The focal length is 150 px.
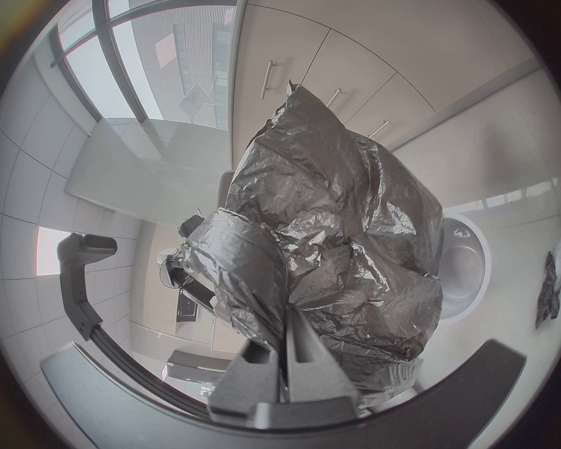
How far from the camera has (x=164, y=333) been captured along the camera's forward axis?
1.703 m

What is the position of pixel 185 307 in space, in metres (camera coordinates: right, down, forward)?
(-1.500, 1.302, 1.965)

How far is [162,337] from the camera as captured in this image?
5.542ft

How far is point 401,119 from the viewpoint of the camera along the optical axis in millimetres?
388

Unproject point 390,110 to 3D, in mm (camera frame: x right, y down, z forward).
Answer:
(386, -403, 373)

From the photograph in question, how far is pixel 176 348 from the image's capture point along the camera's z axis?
169.8cm

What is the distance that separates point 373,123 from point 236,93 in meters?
0.532

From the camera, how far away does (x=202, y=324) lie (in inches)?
78.14

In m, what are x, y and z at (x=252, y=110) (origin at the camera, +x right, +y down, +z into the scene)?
(-0.111, -0.462, 0.517)

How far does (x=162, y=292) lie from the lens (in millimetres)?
1873

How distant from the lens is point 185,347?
1.746 metres

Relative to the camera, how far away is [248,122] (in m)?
0.582

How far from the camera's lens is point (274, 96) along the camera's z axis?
0.439 metres

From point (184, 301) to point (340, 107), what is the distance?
283.4 cm
